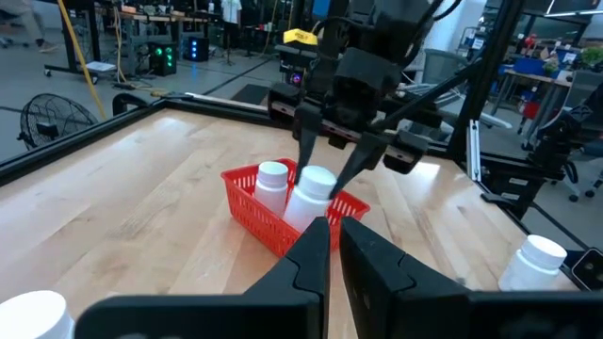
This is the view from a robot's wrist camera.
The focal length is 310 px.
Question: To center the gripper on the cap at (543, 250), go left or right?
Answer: Right

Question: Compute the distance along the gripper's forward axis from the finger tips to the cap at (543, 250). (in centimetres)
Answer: Approximately 16.7 centimetres

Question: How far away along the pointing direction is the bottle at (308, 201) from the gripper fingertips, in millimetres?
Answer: Approximately 182 millimetres

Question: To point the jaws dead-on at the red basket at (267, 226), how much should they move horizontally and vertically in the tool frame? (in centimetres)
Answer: Left: 5.1 centimetres, down: 11.3 centimetres

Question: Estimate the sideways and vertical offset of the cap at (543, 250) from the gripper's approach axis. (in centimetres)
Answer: Right: 23.3 centimetres, down: 12.5 centimetres

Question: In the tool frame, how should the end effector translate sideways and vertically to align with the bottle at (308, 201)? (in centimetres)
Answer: Left: 0.6 centimetres, down: 7.5 centimetres

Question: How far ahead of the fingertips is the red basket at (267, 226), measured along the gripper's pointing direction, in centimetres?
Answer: Approximately 19.6 centimetres

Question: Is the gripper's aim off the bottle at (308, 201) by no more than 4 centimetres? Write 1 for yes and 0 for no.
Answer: 0

